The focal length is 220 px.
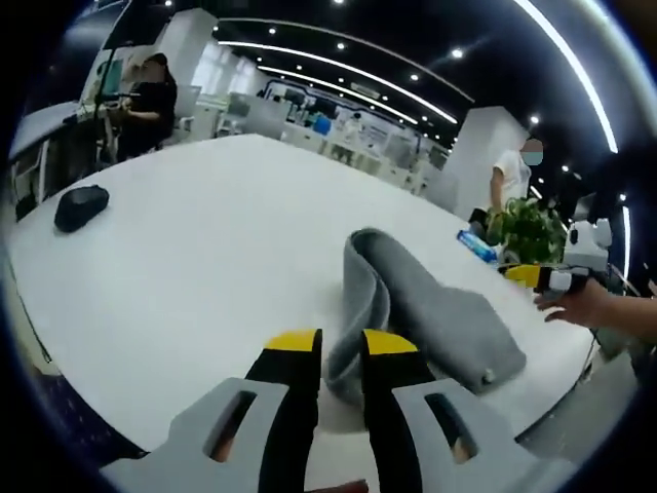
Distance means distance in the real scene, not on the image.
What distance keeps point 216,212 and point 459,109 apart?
543.8 cm

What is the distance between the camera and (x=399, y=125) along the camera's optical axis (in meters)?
5.285

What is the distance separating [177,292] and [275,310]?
9.4 centimetres

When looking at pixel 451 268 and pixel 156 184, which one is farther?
pixel 451 268

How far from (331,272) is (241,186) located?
25.5 cm

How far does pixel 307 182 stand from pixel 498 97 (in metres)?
4.064

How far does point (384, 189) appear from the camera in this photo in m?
0.940

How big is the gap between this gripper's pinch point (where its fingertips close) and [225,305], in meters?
0.104

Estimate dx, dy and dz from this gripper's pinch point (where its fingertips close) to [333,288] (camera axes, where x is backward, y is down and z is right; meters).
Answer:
(-0.121, 0.006, -0.002)

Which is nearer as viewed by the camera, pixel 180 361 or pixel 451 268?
pixel 180 361

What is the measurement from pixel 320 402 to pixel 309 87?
6537mm

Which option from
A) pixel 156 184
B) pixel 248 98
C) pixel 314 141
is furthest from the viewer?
pixel 314 141

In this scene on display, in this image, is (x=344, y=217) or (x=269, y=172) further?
(x=269, y=172)

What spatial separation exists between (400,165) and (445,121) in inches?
112.79

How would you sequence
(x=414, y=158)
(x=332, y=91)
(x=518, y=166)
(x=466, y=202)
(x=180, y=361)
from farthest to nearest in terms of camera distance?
(x=332, y=91), (x=414, y=158), (x=466, y=202), (x=518, y=166), (x=180, y=361)

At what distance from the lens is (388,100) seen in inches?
191.21

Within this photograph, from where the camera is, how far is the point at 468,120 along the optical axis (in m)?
3.286

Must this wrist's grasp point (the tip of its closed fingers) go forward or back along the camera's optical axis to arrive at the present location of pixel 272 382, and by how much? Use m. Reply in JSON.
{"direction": "back", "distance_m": 0.064}

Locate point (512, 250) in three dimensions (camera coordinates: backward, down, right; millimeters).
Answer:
(-609, 44, 644)

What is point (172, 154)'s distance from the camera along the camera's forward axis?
403 mm

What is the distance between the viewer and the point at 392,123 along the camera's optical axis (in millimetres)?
5287

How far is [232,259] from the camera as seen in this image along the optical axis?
0.218 meters

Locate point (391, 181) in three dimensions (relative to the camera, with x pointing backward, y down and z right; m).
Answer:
(-2.772, -0.754, 0.721)

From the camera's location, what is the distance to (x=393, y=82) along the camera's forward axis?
400.3 centimetres

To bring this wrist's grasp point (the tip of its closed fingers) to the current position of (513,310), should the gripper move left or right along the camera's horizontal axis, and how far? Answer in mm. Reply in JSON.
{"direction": "right", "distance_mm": 433}

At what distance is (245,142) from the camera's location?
2.607 feet

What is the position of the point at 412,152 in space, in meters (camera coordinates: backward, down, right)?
(-3.289, -1.423, 1.245)
